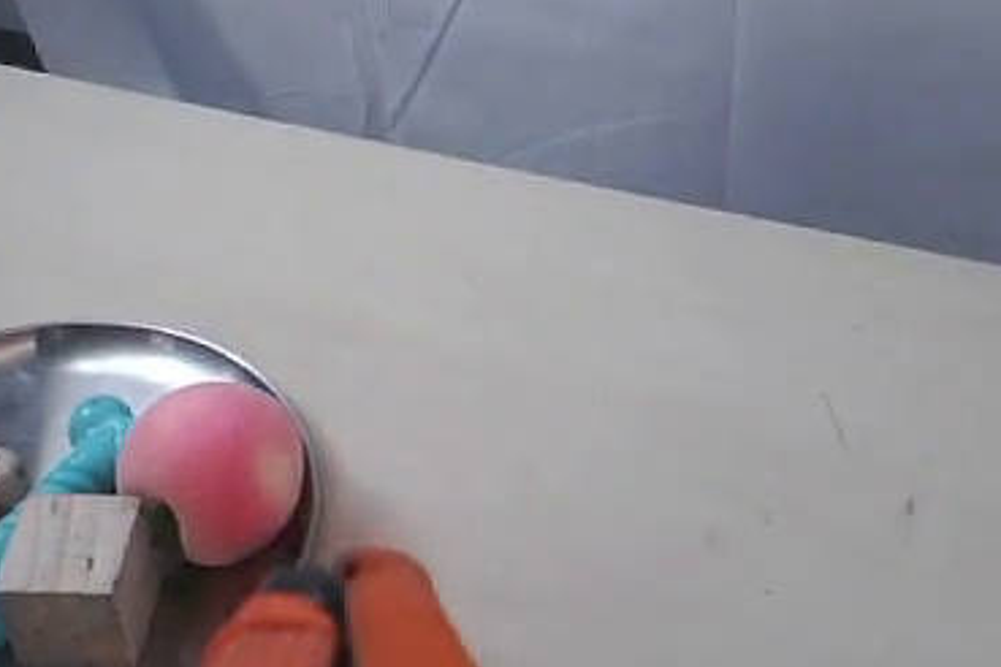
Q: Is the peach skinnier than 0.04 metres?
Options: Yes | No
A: No
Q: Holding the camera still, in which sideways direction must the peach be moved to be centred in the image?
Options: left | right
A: right
